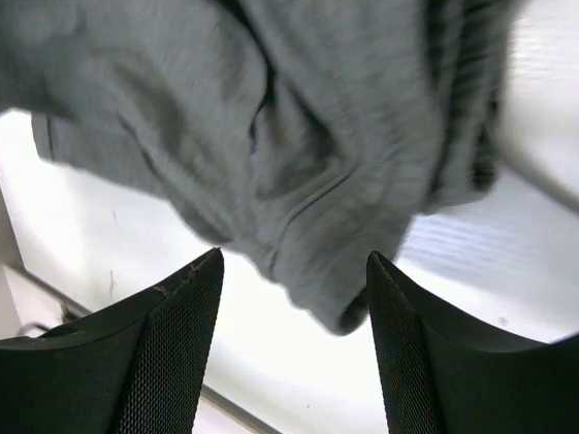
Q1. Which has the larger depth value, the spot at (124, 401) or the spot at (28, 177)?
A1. spot at (28, 177)

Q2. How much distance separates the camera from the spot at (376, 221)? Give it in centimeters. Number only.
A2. 19.3

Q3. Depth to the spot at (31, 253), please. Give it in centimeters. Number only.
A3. 62.0

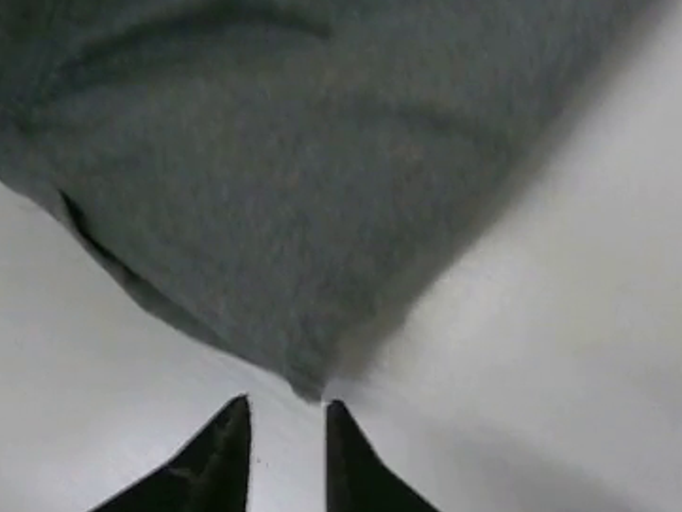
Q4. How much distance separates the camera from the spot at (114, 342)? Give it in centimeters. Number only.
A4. 32.2

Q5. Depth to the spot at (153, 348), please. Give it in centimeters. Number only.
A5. 31.7

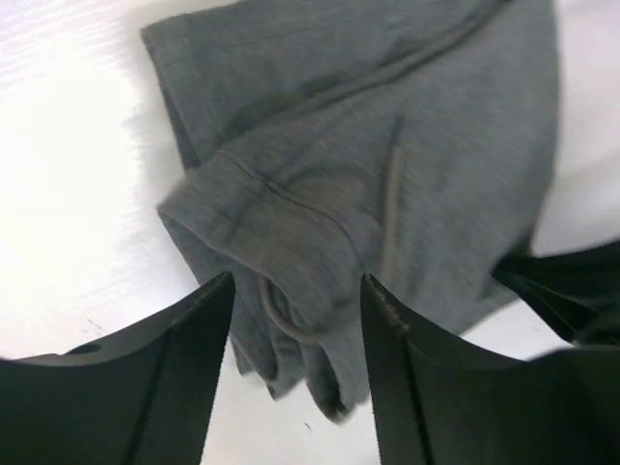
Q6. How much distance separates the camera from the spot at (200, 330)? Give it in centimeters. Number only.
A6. 10.6

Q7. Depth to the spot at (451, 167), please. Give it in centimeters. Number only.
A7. 24.7

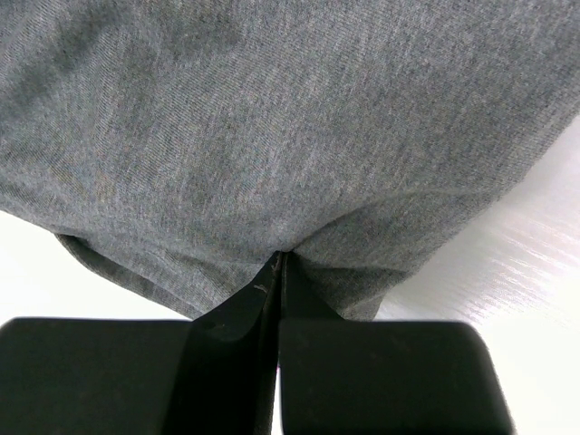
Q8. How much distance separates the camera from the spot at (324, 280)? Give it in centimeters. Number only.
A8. 12.9

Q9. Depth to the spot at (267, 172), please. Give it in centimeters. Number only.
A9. 11.7

